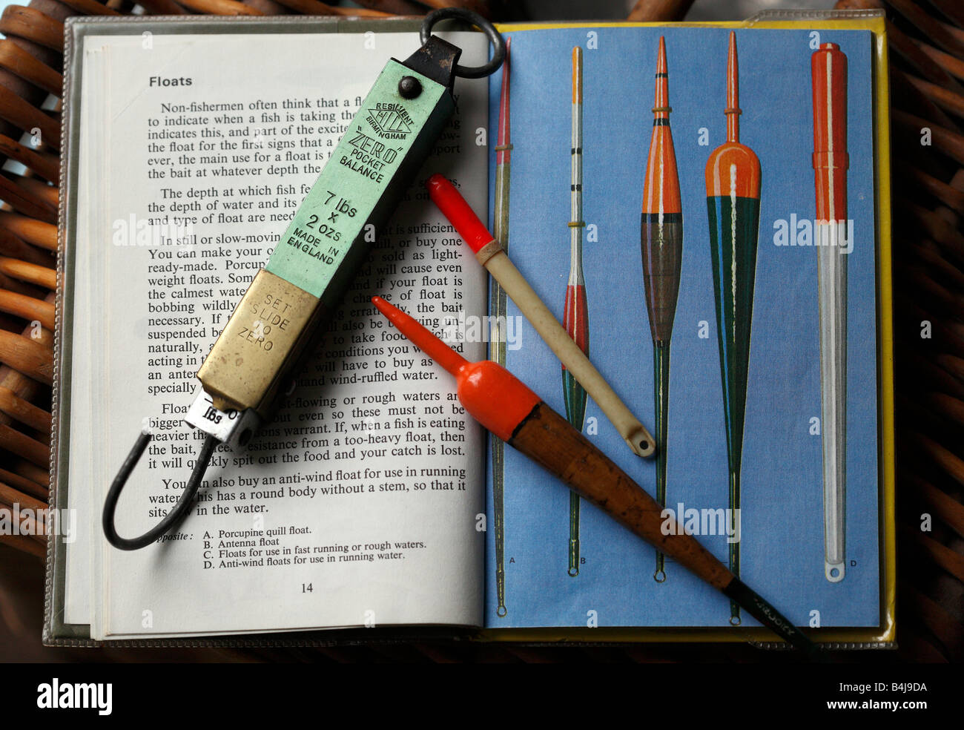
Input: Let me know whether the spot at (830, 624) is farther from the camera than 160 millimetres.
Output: yes
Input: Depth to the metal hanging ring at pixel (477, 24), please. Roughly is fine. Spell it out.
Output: two hundred ninety-one millimetres
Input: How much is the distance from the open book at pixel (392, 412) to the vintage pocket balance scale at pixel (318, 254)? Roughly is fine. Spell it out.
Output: forty-eight millimetres
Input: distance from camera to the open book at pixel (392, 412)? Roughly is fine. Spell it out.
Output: two hundred eighty-five millimetres
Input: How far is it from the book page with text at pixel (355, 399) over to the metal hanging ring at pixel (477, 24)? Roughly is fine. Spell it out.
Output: one hundred thirteen millimetres
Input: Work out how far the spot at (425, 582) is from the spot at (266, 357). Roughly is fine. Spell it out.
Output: seventy-five millimetres
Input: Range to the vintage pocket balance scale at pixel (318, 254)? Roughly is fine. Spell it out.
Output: two hundred seventy-six millimetres
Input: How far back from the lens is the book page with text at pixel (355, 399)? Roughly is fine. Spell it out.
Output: two hundred eighty-six millimetres
